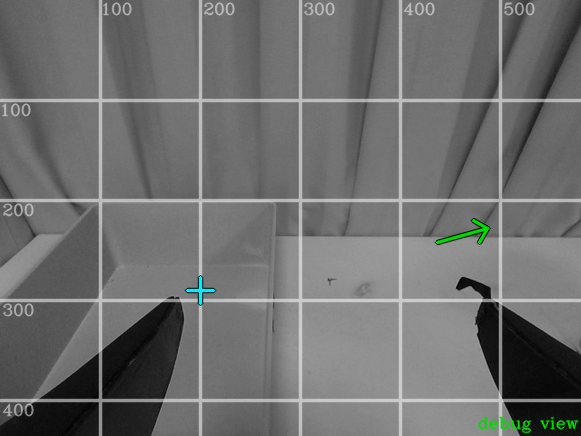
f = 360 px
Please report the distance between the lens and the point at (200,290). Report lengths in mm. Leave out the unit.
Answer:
477
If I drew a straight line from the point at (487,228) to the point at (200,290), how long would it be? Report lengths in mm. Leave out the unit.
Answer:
460
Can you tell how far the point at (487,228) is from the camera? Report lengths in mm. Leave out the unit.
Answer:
587
